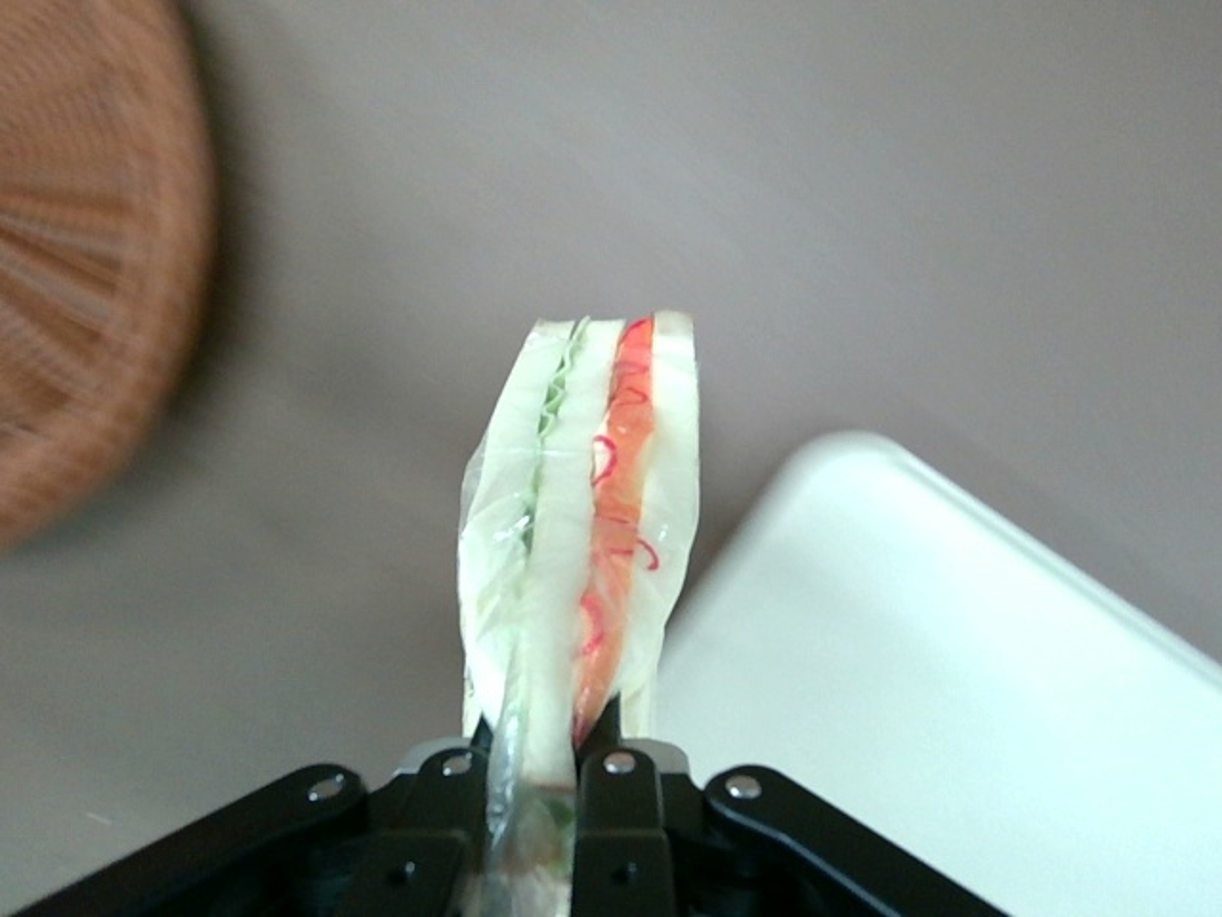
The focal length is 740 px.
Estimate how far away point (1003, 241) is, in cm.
28.7
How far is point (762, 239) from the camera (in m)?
0.290
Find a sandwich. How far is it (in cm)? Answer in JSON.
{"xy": [583, 535], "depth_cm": 15.1}
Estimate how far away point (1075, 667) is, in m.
0.316
